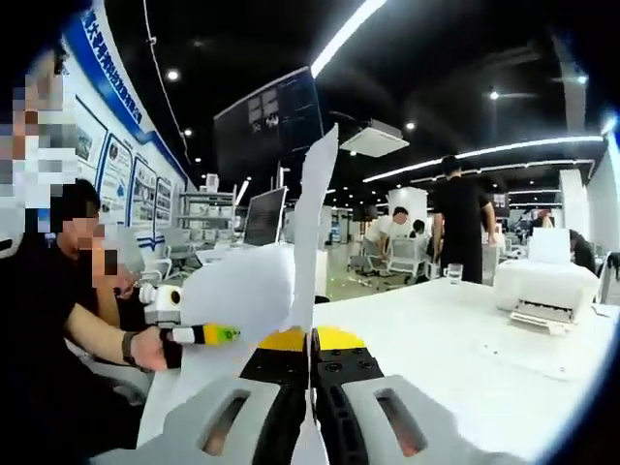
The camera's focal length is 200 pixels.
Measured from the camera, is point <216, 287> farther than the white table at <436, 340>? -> No.
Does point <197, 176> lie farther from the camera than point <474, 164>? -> Yes.
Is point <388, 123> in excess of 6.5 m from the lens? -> No.
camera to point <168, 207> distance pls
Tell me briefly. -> 3.37 m, roughly.
